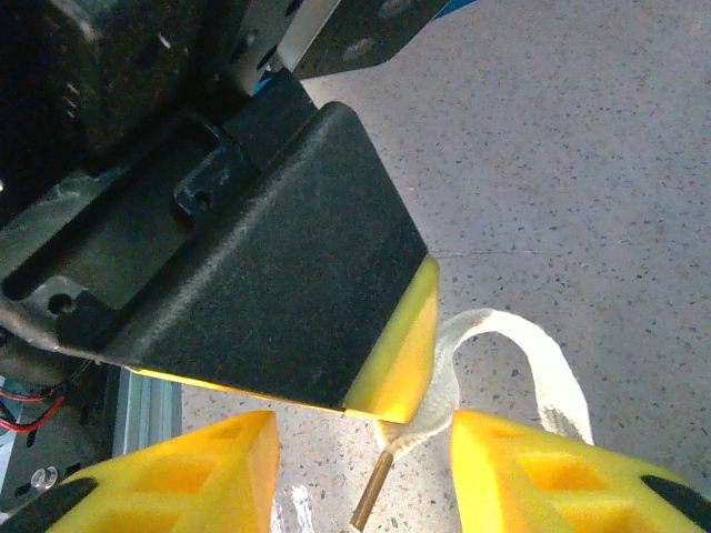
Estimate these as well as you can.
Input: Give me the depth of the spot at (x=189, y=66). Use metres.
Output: I'd say 0.062 metres.
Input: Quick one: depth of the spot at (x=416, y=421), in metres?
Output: Estimated at 0.103 metres.
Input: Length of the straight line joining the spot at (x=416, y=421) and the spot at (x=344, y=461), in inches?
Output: Approximately 5.3 inches.
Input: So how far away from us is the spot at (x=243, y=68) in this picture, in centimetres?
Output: 7.1 centimetres.
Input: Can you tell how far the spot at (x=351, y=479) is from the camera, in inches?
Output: Looks like 8.5 inches.
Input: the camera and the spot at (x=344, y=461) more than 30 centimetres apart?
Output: no
